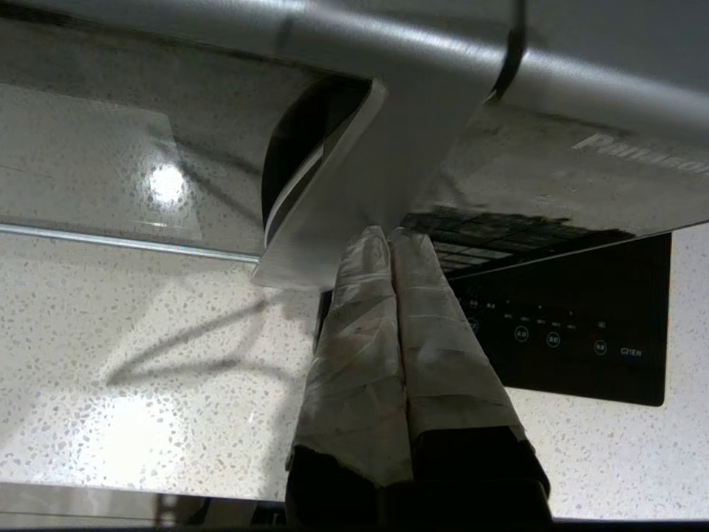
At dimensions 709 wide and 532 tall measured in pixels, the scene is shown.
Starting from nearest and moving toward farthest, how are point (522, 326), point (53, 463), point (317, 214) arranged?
point (317, 214)
point (53, 463)
point (522, 326)

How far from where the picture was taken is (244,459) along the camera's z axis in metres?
0.326

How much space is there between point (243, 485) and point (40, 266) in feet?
0.655

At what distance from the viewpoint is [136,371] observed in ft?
1.038

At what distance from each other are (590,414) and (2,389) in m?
0.432

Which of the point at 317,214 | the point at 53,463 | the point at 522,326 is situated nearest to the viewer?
the point at 317,214

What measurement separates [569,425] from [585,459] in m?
0.030

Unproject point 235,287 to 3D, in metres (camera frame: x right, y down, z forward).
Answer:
(-0.084, 0.015, 0.340)

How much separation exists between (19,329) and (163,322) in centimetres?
8.9

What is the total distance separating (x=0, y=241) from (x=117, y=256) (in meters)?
0.072

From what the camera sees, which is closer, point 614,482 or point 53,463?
point 53,463

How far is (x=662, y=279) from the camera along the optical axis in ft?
1.408

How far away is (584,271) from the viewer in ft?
1.330

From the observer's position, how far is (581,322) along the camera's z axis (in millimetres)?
399

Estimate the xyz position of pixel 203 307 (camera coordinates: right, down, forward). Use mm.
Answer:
(-105, 29, 332)

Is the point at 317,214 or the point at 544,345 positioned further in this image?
the point at 544,345

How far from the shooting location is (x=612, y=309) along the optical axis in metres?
0.410

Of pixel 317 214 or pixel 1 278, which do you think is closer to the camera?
pixel 317 214

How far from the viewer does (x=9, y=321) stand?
0.989 feet

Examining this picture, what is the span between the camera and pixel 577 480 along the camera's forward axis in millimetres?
386

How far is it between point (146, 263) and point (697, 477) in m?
0.486

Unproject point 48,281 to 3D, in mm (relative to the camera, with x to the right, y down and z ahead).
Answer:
(-202, 10, 310)

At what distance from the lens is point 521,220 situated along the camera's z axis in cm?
16.6
